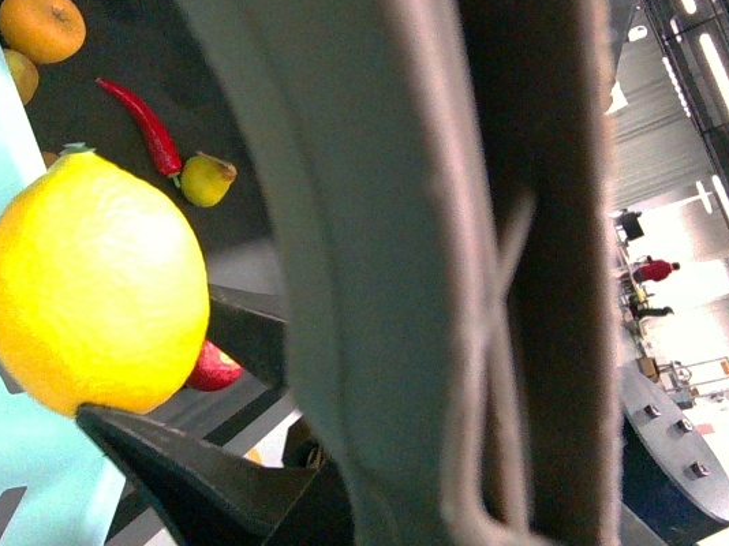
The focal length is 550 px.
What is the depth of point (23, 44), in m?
0.57
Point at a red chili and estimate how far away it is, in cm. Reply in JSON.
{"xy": [165, 157], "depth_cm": 71.3}
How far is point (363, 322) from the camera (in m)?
0.07
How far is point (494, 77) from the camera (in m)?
0.07
